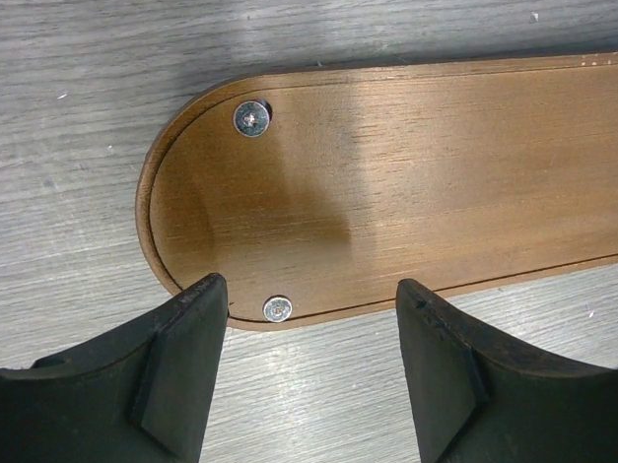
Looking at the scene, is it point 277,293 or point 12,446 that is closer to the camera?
point 12,446

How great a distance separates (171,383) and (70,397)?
0.038m

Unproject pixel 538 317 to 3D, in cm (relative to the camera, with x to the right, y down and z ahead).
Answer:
(14.0, 5.2, 25.4)

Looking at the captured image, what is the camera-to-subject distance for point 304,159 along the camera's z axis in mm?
150

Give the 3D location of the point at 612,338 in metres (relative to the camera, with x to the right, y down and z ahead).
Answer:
(0.206, 0.072, 0.282)

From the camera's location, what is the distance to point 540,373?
0.205ft

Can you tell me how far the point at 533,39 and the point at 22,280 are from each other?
0.235m

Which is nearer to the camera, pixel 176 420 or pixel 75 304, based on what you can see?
pixel 176 420

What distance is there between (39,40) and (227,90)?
0.065 metres

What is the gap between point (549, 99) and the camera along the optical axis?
164 millimetres

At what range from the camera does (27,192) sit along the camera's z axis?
0.158 metres

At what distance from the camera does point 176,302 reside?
113 millimetres

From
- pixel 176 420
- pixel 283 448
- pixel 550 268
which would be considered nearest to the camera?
pixel 176 420

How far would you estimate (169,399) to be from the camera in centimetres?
9.1

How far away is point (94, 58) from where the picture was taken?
14.5cm

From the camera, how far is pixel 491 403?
0.068 meters

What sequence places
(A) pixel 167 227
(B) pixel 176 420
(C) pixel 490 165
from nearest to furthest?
(B) pixel 176 420 → (A) pixel 167 227 → (C) pixel 490 165

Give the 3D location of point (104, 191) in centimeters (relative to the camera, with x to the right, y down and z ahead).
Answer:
(-7.8, -1.5, 16.4)

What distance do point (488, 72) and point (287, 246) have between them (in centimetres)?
9.6

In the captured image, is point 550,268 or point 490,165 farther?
point 550,268

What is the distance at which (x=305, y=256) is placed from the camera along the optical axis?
0.545ft

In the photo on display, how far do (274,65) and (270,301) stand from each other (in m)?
0.091
